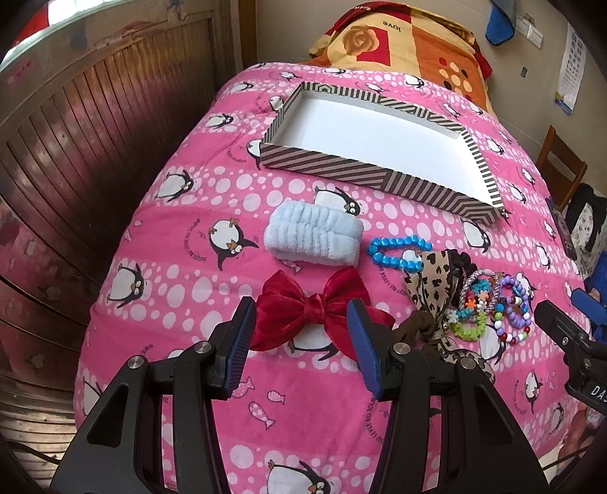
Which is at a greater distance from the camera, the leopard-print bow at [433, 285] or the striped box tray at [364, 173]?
The striped box tray.
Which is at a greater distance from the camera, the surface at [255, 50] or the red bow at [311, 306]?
The surface at [255, 50].
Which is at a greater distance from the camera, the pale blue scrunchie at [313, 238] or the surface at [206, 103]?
The surface at [206, 103].
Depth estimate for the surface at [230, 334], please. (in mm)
Approx. 87 millimetres.
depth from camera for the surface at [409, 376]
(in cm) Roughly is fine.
Approx. 6 centimetres.
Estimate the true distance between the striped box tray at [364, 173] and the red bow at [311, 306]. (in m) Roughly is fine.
Approx. 0.16 metres.
